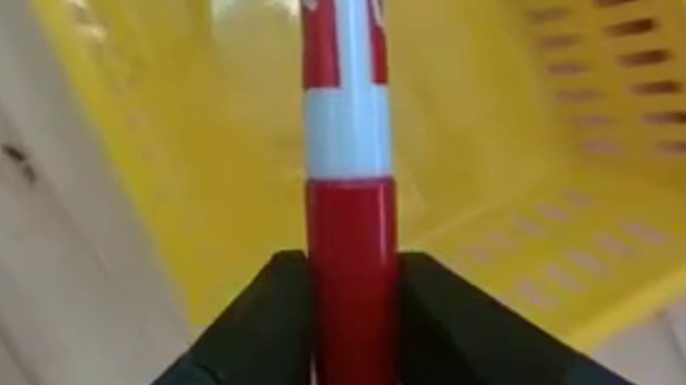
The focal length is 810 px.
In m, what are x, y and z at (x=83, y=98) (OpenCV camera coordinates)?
(-0.044, -0.016, 0.133)

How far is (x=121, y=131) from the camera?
0.135 m

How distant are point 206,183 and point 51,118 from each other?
0.040 meters

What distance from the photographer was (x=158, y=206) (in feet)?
0.462

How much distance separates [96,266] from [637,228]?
4.89 inches

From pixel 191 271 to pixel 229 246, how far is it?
52mm

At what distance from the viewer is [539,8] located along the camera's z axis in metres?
0.199

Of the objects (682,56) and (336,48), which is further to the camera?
(682,56)

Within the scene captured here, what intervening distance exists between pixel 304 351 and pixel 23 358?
0.428ft

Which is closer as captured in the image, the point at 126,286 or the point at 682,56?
the point at 682,56

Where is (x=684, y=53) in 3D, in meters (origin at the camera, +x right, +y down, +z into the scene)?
(0.068, -0.028, 0.167)

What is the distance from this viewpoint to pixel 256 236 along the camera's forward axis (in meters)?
0.198

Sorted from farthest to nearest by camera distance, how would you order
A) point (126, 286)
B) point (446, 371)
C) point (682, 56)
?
point (126, 286), point (682, 56), point (446, 371)

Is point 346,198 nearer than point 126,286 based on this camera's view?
Yes

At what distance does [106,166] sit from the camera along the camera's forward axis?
19.0 centimetres

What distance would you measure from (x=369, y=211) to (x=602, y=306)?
89mm

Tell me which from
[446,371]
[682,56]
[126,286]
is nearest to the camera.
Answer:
[446,371]

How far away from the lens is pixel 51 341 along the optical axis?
19.1 centimetres

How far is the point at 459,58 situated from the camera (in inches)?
8.17

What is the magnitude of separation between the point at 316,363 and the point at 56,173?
0.372 feet

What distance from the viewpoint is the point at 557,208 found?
0.208 metres

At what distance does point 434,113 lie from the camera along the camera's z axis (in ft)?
0.681

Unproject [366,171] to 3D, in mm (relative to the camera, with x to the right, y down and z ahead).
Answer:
(3, -3, 97)
